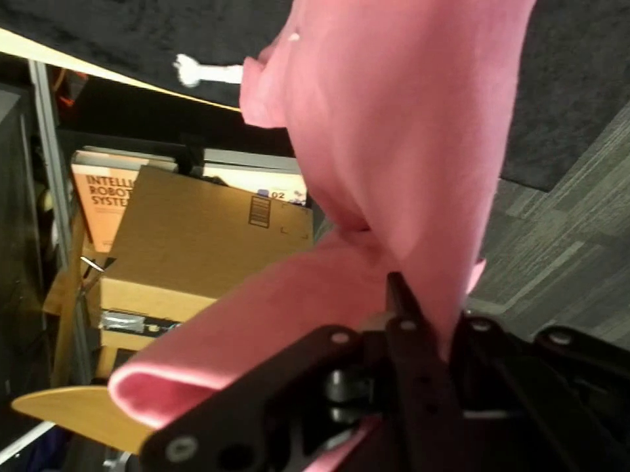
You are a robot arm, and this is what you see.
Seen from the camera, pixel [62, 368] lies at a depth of 133.9 centimeters.
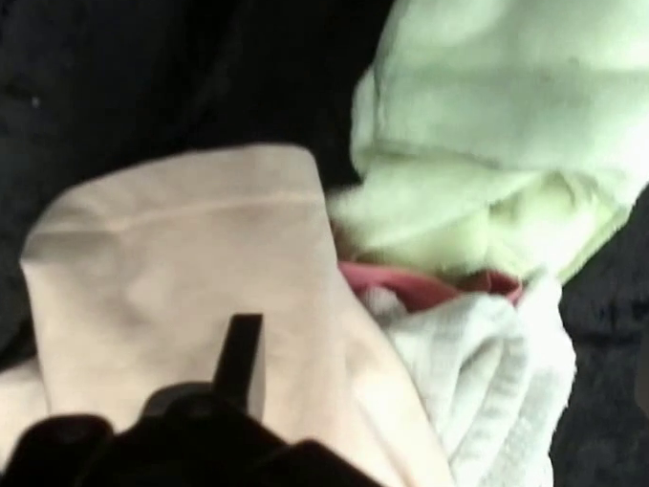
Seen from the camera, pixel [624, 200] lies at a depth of 26.7 centimeters.
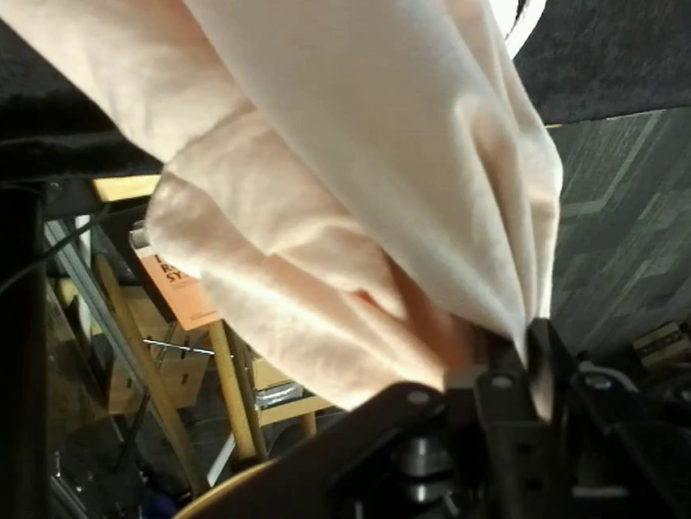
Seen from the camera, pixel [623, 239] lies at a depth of 242.0 centimeters.
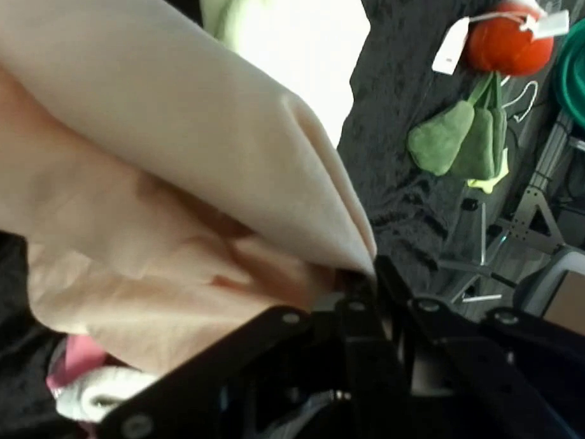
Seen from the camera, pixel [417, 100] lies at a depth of 49.1 centimeters.
